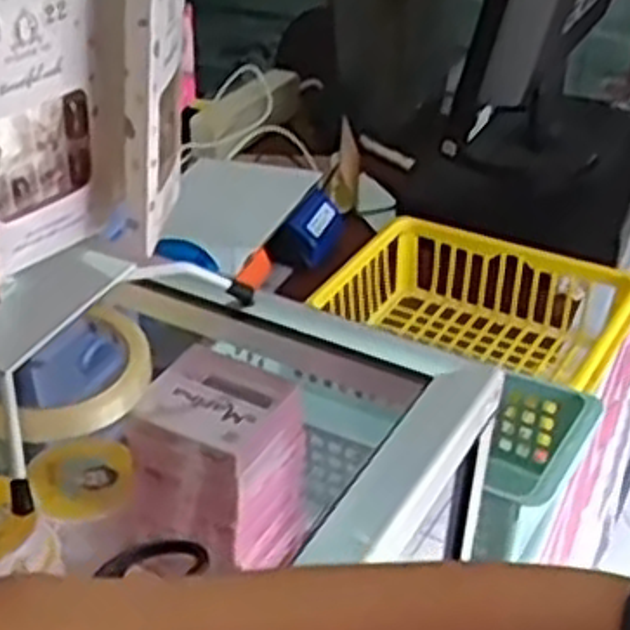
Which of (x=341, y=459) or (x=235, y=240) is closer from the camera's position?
(x=341, y=459)

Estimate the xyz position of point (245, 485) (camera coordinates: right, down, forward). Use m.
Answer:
(-0.039, 0.095, 0.582)

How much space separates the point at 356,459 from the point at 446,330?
1.014 ft

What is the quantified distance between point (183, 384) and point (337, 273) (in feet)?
1.54

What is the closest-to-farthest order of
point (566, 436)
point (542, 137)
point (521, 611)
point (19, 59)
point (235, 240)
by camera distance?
point (521, 611) → point (19, 59) → point (566, 436) → point (235, 240) → point (542, 137)

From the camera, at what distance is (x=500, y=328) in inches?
39.19

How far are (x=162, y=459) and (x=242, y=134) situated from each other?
69.9 centimetres

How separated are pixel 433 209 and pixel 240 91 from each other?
10.67 inches

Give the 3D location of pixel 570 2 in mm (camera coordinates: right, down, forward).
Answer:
(234, -284, 998)

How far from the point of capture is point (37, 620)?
267 mm

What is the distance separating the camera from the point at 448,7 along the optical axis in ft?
4.23

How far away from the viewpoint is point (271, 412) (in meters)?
0.61

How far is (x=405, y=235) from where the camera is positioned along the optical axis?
39.82 inches

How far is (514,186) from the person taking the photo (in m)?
1.12

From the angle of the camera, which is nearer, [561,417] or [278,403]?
[278,403]

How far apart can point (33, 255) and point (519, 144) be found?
733 millimetres

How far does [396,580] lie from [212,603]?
0.198 feet

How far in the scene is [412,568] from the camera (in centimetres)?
33.1

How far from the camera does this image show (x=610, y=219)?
1.12m

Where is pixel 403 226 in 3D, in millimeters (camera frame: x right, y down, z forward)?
(84, -83, 1012)

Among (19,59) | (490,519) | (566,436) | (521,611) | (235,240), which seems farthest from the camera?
(235,240)

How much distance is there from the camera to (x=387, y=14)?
1.27 metres

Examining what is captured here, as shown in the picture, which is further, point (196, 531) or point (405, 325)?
point (405, 325)
